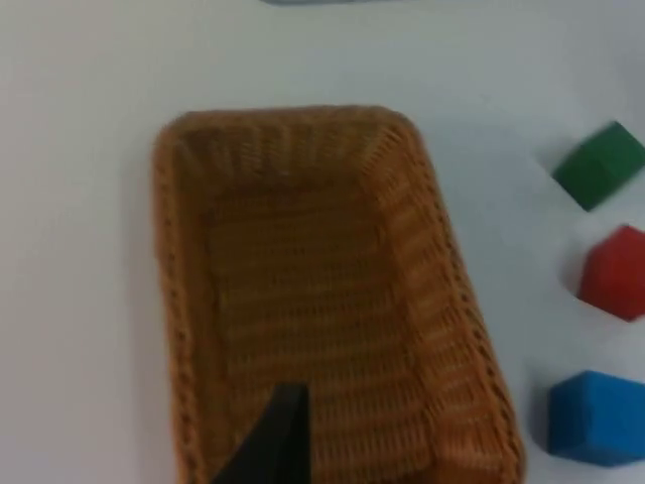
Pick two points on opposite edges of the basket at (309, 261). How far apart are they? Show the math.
Physical size ≈ 19.6 cm
Opposite edges: (165, 307), (472, 292)
Size in pixels = √((472 − 165)² + (307 − 292)²) = 307 px
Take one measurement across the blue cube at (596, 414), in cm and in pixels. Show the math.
Physical size ≈ 6.4 cm
Opposite edges: (596, 372), (596, 464)
Size in pixels = 464 − 372 = 92 px
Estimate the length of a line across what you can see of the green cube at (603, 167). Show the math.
Physical size ≈ 4.5 cm
Opposite edges: (582, 144), (620, 186)
Size in pixels = √((620 − 582)² + (186 − 144)²) = 57 px
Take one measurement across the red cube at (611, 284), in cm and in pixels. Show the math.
Physical size ≈ 6.1 cm
Opposite edges: (611, 235), (611, 313)
Size in pixels = 313 − 235 = 78 px
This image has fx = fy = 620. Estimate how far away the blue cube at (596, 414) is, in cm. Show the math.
Depth = focal length × physical size ÷ size in pixels = 620 × 6.4 ÷ 92 = 43.1 cm
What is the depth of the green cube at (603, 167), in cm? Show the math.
Depth = focal length × physical size ÷ size in pixels = 620 × 4.5 ÷ 57 = 48.9 cm
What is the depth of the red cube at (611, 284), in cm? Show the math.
Depth = focal length × physical size ÷ size in pixels = 620 × 6.1 ÷ 78 = 48.5 cm
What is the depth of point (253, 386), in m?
0.41
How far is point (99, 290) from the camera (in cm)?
42.5
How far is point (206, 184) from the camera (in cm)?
45.4
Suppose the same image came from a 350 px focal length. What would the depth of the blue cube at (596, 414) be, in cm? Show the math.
Depth = focal length × physical size ÷ size in pixels = 350 × 6.4 ÷ 92 = 24.3 cm
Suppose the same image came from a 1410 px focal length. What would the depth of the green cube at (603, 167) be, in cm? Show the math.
Depth = focal length × physical size ÷ size in pixels = 1410 × 4.5 ÷ 57 = 111.3 cm
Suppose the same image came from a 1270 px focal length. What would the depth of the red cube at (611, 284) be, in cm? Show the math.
Depth = focal length × physical size ÷ size in pixels = 1270 × 6.1 ÷ 78 = 99.3 cm
